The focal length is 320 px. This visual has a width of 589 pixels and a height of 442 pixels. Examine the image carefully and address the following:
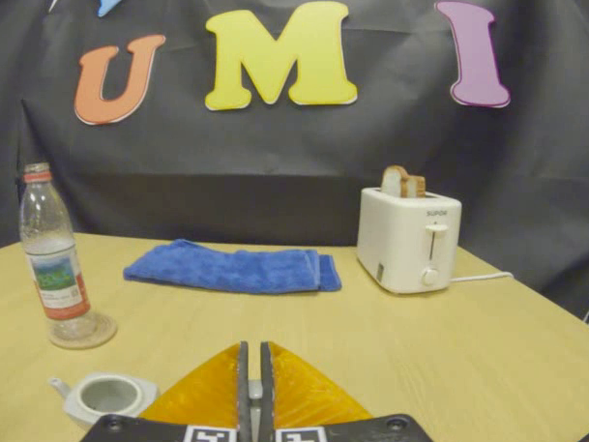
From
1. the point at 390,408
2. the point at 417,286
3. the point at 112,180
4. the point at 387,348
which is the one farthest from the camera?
the point at 112,180

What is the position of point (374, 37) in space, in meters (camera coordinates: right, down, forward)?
(0.200, -0.472, 0.603)

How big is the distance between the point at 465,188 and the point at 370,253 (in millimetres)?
309

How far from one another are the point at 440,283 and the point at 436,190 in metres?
0.291

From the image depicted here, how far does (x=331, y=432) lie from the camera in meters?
0.067

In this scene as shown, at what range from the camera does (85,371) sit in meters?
0.241

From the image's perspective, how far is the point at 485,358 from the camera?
0.284 meters

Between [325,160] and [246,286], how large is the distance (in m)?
0.371

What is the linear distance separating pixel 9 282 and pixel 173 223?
18.72 inches

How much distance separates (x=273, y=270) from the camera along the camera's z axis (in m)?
0.553

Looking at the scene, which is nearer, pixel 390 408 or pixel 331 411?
pixel 331 411

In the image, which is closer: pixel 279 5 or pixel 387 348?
pixel 387 348

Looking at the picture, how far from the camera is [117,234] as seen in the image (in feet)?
2.833

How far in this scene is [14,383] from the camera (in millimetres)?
182

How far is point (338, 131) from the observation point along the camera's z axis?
2.225ft

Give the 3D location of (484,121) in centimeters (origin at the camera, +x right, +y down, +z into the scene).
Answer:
(43.3, -25.1, 59.3)

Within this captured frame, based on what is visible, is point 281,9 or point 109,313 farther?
point 281,9

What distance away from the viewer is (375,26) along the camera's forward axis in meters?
0.596

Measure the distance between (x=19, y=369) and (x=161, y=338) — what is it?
0.614ft

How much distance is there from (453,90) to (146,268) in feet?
2.465

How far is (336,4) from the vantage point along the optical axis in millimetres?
601

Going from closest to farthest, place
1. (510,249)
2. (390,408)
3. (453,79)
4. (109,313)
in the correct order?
1. (390,408)
2. (109,313)
3. (453,79)
4. (510,249)

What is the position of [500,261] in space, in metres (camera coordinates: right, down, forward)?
(0.519, 0.107, 0.670)
